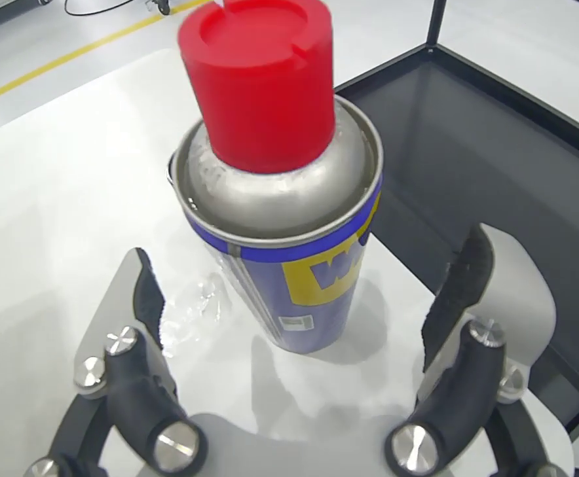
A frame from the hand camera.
Operator: whats closer to the camera the spot at column 269, row 207 or the spot at column 201, row 310
A) the spot at column 269, row 207
B) the spot at column 201, row 310
Robot: A
Operator: Give me the direct distance from the spot at column 553, row 448 to the spot at column 537, row 413.
A) 2.1 cm
B) 4.3 cm
Robot: A
Operator: How far off is the spot at column 553, row 448 from whoever took this picture?
A) 4.9 cm
B) 9.0 cm
C) 16.5 cm
D) 30.6 cm
Robot: C
